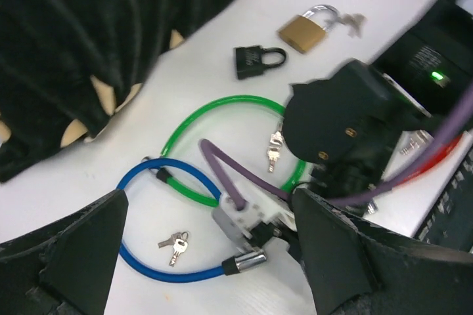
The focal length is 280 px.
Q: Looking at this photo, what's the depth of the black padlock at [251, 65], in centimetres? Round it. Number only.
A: 47
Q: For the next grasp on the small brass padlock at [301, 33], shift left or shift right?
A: right
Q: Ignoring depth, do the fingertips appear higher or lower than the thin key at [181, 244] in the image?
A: higher
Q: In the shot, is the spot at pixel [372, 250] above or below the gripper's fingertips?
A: below
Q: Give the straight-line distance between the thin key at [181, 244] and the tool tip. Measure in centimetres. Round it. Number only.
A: 29
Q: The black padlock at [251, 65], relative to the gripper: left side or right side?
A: right
